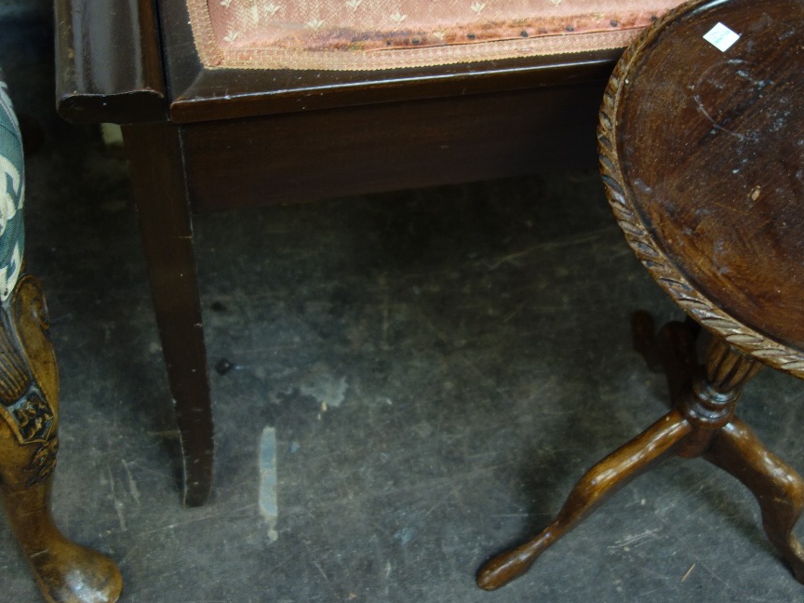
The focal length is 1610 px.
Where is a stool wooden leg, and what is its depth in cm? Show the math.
Pixel: (175, 295)
Endpoints: (151, 123), (202, 502)
Span in the image = √((202 - 151)² + (502 - 123)²) = 382 px
True span ≈ 26.3 cm
Distance from the camera = focal length · true span / span in the image = 1610 · 26.3 / 382 = 110.8 cm
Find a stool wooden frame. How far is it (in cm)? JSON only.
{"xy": [323, 111], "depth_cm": 105.5}
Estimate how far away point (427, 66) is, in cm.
105.1
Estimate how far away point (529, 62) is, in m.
1.075
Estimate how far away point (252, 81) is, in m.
1.015
